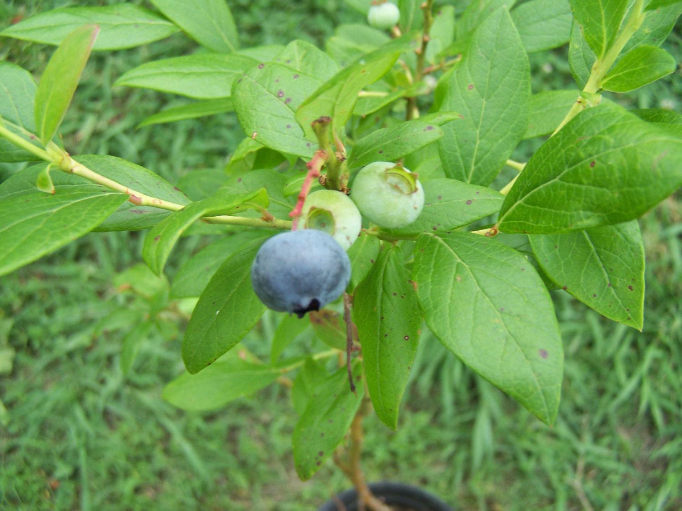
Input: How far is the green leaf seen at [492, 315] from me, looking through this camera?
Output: About 12.9cm
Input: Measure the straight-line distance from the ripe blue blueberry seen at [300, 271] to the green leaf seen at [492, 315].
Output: About 3.3cm
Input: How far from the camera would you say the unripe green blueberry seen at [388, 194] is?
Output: About 13.1cm
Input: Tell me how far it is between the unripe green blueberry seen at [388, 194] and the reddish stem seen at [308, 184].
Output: About 1.7cm
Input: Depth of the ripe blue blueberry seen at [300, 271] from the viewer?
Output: About 11.7cm
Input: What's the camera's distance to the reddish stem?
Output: About 11.9cm
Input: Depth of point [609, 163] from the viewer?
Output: About 12.0cm
